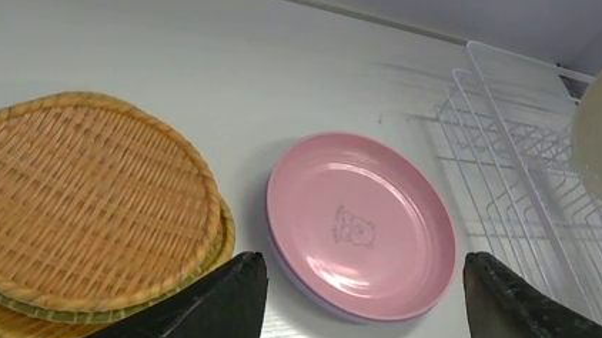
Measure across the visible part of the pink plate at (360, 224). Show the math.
Physical span ≈ 19.5 cm
Edge pixels: (286, 153), (436, 303)
Span in the image = √((436 - 286)² + (303 - 153)²) = 212 px
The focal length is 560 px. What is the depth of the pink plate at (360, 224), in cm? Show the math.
Depth = focal length × physical span / span in the image = 560 × 19.5 / 212 = 51.5 cm
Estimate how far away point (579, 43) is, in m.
1.022
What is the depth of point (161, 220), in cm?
40.8
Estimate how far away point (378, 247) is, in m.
0.545
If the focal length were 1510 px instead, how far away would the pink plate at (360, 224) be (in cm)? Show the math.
Depth = focal length × physical span / span in the image = 1510 × 19.5 / 212 = 138.9 cm
